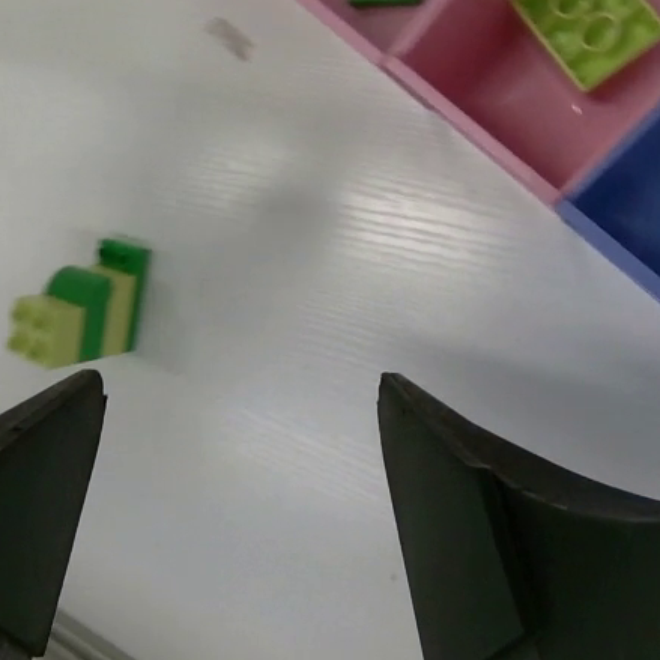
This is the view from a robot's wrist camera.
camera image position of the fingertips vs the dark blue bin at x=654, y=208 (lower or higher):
Lower.
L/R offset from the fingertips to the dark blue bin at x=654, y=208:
6.2 inches right.
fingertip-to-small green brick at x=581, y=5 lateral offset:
4.8 inches right.
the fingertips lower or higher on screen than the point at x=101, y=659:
Higher.
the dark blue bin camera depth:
8.9 inches.
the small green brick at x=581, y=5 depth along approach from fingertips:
5.6 inches.
